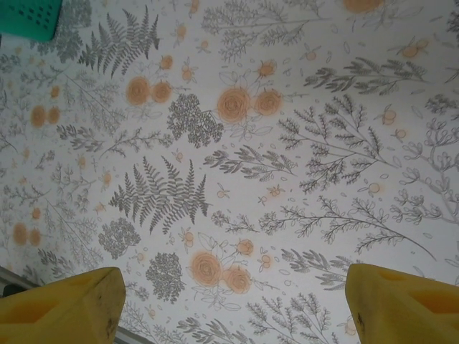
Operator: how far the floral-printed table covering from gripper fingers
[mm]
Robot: 237 mm.
